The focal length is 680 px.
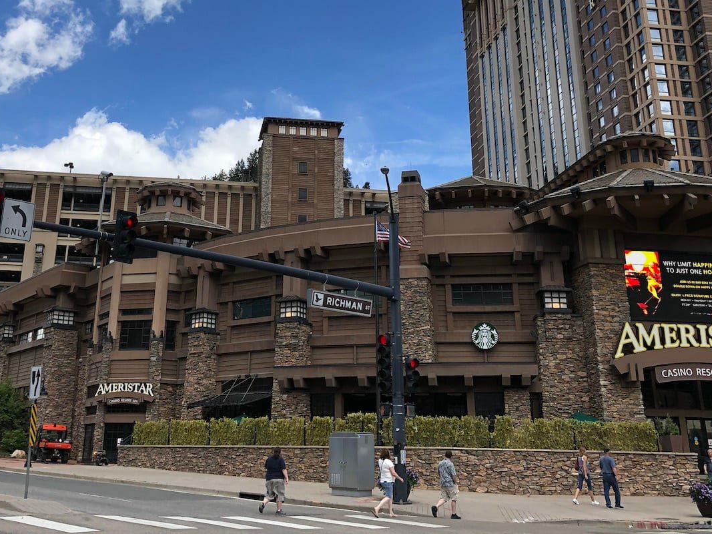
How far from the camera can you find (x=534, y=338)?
34.4 metres

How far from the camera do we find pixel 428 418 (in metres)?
27.0

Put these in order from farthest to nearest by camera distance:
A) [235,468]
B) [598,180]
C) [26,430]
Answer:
[26,430], [598,180], [235,468]

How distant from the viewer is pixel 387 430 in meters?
27.7

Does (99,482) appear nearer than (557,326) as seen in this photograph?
Yes

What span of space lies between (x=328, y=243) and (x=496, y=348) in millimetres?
10271

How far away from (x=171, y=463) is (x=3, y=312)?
2825 cm

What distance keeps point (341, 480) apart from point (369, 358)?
1362 centimetres

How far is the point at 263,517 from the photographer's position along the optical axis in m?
16.3

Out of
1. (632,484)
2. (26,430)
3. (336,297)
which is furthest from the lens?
(26,430)

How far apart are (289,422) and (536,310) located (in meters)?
14.0

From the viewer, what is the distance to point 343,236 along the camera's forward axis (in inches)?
1439

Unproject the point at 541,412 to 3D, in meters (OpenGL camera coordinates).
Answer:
(8.96, -7.08, -33.72)

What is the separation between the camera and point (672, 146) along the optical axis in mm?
44223

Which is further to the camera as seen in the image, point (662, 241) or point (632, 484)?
point (662, 241)

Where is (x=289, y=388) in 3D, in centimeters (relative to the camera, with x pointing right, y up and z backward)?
(-344, -628, -3496)

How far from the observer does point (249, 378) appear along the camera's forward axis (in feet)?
124

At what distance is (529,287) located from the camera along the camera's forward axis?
35.6 m

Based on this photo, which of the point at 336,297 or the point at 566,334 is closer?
the point at 336,297

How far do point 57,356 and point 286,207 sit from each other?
32.5 metres

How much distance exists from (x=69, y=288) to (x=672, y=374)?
123ft

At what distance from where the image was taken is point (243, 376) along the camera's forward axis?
37.9 meters

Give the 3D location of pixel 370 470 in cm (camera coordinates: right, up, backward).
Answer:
(43, -658, -2205)
